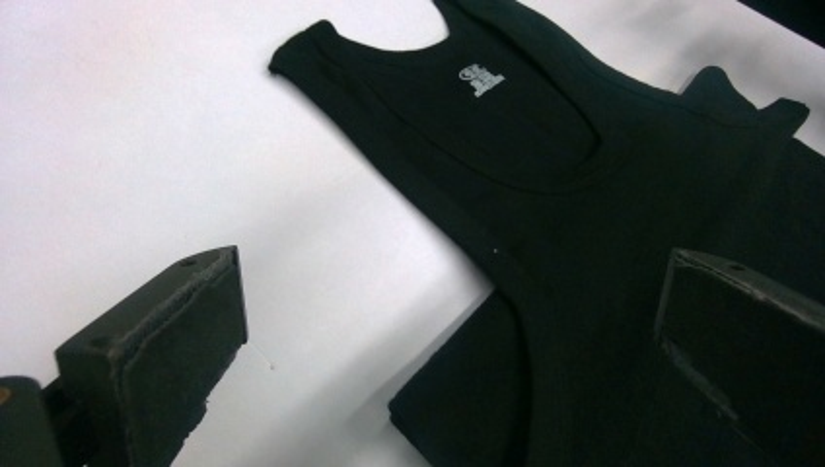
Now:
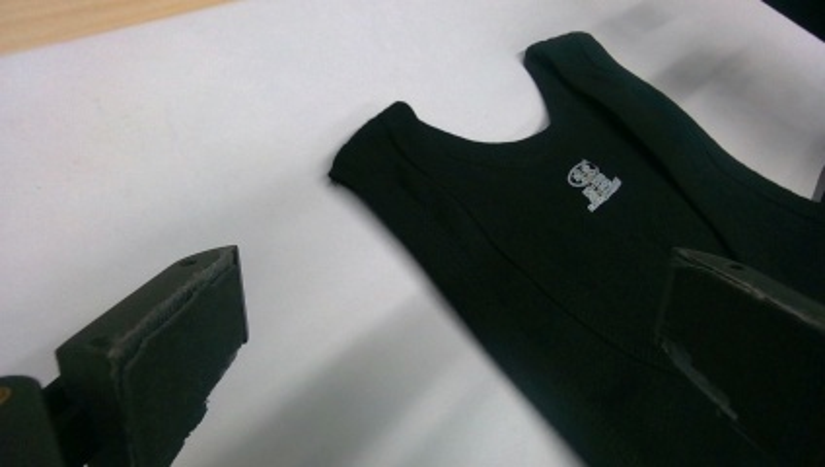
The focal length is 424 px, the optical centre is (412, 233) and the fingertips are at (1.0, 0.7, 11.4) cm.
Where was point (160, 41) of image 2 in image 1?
out of view
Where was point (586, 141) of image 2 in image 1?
[477, 49]
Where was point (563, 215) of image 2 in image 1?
[452, 96]
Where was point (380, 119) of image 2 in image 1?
[308, 33]
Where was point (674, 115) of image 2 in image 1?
[552, 31]
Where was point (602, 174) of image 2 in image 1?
[488, 72]
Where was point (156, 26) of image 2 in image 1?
out of view
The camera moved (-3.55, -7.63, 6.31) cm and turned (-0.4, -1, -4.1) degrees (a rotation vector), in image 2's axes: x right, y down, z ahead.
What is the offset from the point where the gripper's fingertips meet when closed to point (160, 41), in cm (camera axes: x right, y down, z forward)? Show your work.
In image 1: out of view, so can't triangulate
Depth by eye ≈ 19.3 cm
Right of the camera ≈ -11.6 cm
Down from the camera ≈ -8.9 cm
Offset = (right, down, depth) − fingertips = (-11.6, -8.9, 19.3) − (1.0, 0.7, 11.4) = (-12.6, -9.6, 7.9) cm
If I closed now, would that point be between the fingertips? no
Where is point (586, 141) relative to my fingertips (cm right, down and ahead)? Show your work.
In image 1: (477, 49)
Lens distortion: small
Without the rotation = (477, 49) rotated by (0.4, 1, 4.1) degrees = (498, 50)
Disparity in y = 50 − 141 = -91 px
Pixels from centre = 50 − 233 = -183 px
Depth = (focal length × move down − pixels from centre × move ahead) / disparity = (424 × (-7.63) − (-183) × 6.31) / (-91) = (-3235.12 − (-1154.73)) / (-91) = -2080.39 / (-91) = 22.9 cm
Right of the camera = (x − centre x) × depth / focal length = (586 − 412) × 22.9 / 424 = 9.4 cm
Down from the camera = (y − centre y) × depth / focal length = (141 − 233) × 22.9 / 424 = -5.0 cm
Offset = (right, down, depth) − fingertips = (9.4, -5.0, 22.9) − (1.0, 0.7, 11.4) = (8.4, -5.7, 11.5) cm
If I closed now, would that point be between the fingertips? no
